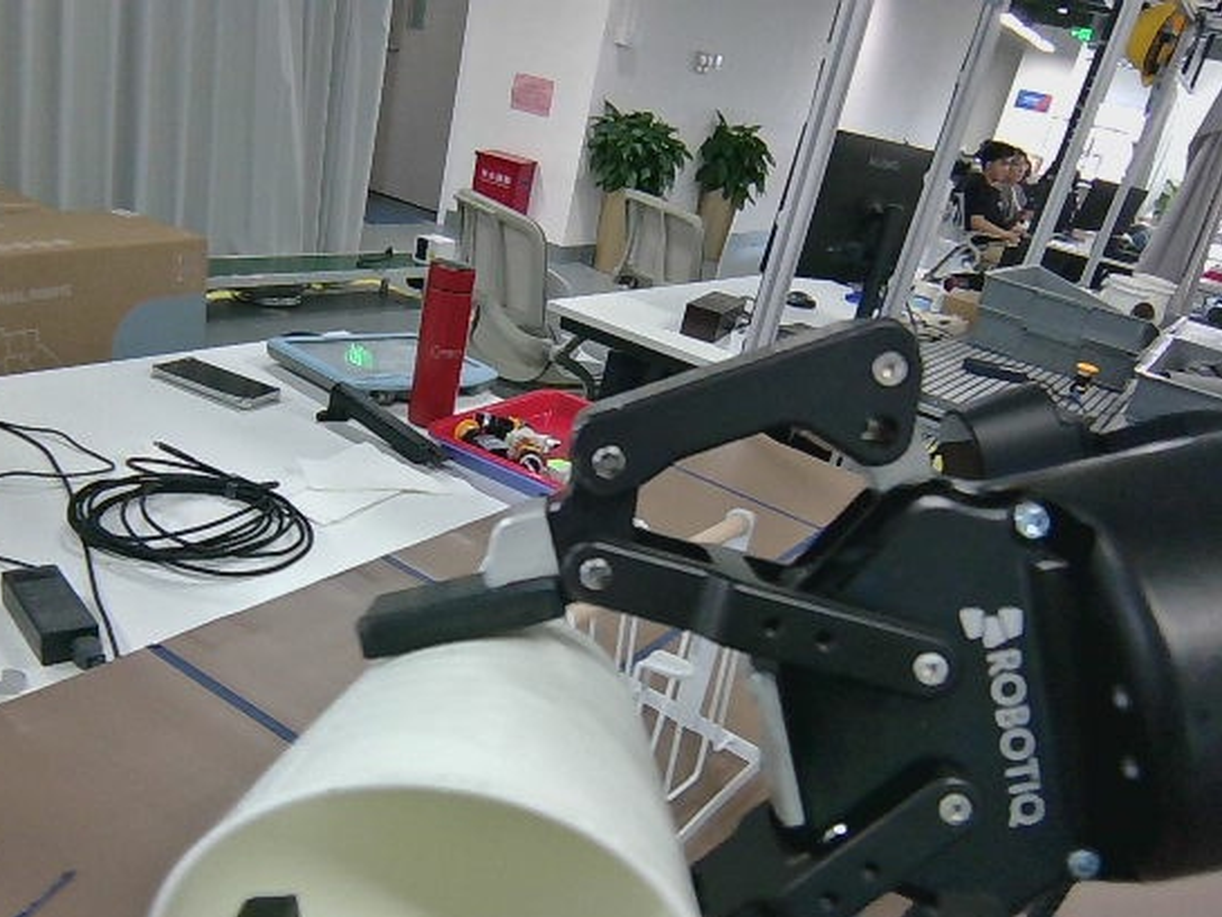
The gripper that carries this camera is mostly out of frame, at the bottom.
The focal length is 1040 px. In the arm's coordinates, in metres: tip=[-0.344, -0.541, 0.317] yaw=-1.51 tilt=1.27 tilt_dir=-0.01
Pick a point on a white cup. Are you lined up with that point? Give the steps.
White cup: at (465, 828)
Where the gripper would land if it went straight down: (628, 915)
Gap right in the picture ≈ -0.027 m
Gap up in the picture ≈ 0.003 m
Picture right, in the arm's axes = (cos(yaw), sin(yaw)) = (cos(-1.51), sin(-1.51)) = (0.061, -0.998)
Picture up, in the arm's axes = (-sin(yaw), cos(yaw)) = (0.998, 0.061)
Move = gap right × picture right + gap up × picture up = -0.027 × (0.061, -0.998) + 0.003 × (0.998, 0.061) = (0.001, 0.027) m
Target = tip + move = (-0.344, -0.541) + (0.001, 0.027) = (-0.343, -0.514) m
Distance to move = √(0.001² + 0.027²) = 0.027 m
Lined up (within 0.02 m)? 0.027 ≥ 0.02, so no
